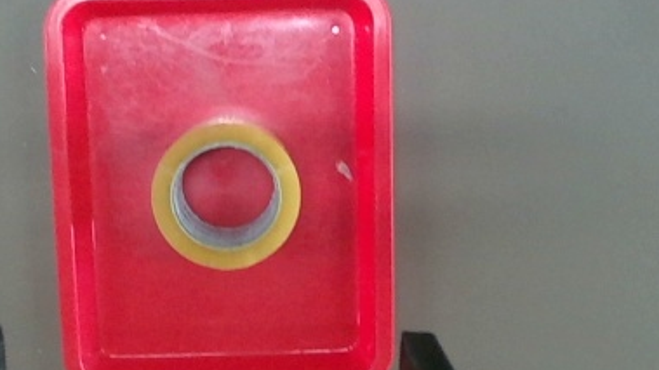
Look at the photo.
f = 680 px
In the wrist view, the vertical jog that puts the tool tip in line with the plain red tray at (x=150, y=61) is 5 cm up.
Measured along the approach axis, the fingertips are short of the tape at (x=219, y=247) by 34 cm.
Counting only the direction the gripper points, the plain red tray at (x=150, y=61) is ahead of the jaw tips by 39 cm.
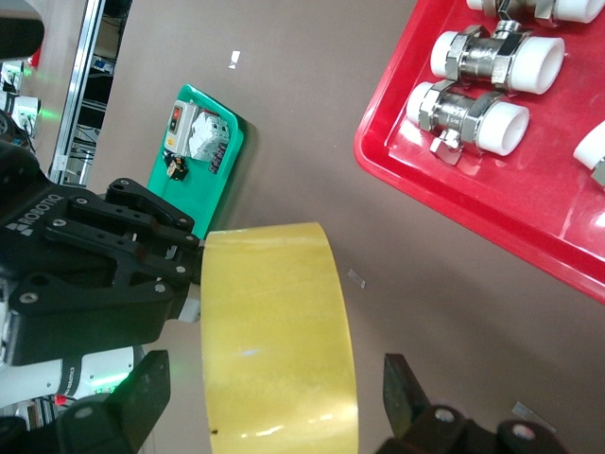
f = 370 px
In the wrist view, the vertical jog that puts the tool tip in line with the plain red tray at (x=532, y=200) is 7 cm up.
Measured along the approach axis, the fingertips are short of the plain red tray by 16 cm.
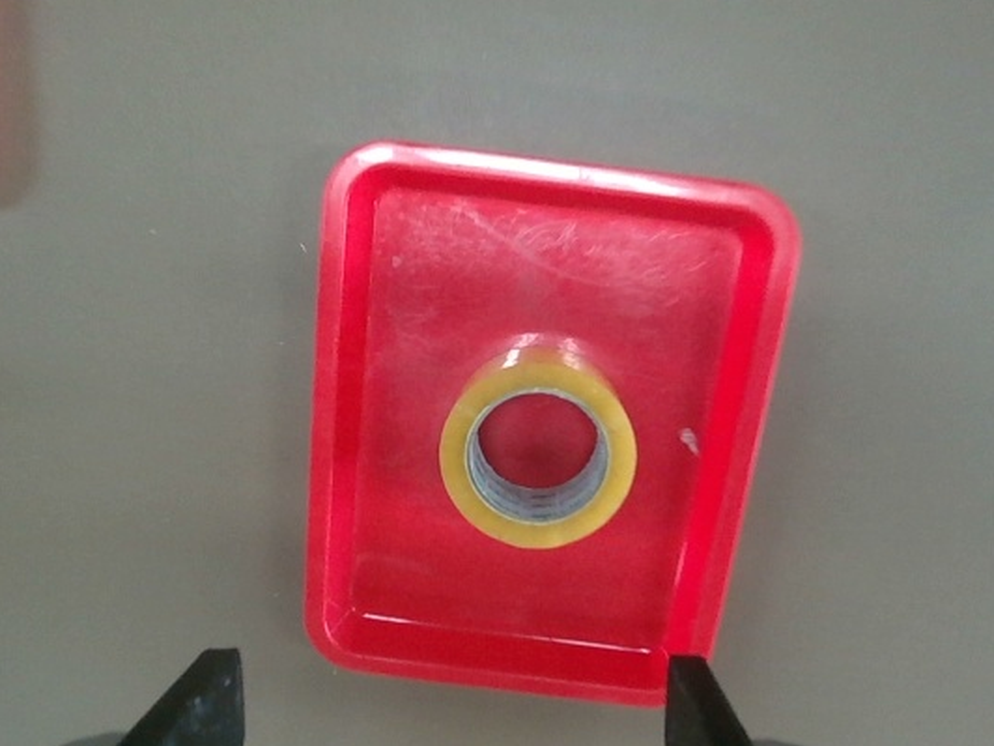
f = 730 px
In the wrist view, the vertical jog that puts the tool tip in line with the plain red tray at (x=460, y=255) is 12 cm up.
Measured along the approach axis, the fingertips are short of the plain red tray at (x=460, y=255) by 28 cm.
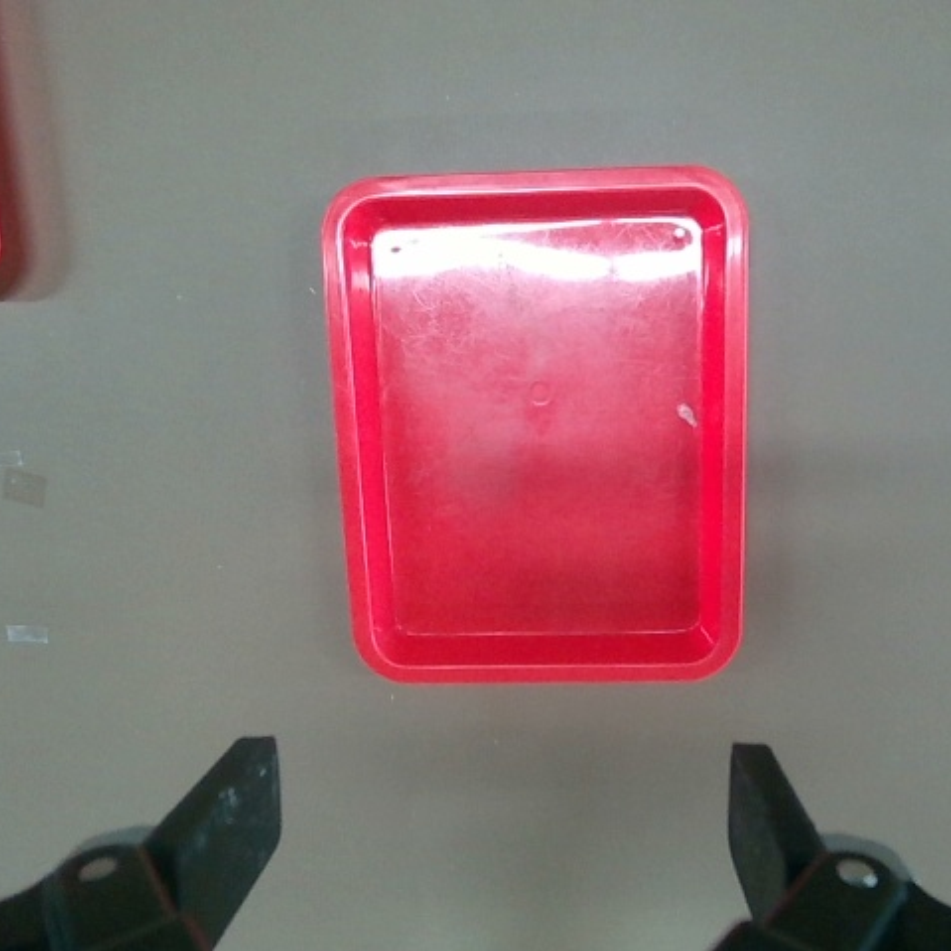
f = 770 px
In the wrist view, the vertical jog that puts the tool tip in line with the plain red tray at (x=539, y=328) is 12 cm up.
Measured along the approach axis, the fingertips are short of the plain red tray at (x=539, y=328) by 36 cm.
